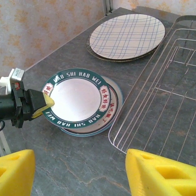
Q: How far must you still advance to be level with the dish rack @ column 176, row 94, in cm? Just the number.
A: 30
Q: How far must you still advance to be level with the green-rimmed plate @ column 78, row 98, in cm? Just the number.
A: 30
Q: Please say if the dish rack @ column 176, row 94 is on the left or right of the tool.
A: right
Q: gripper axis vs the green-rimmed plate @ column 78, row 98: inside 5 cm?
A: no
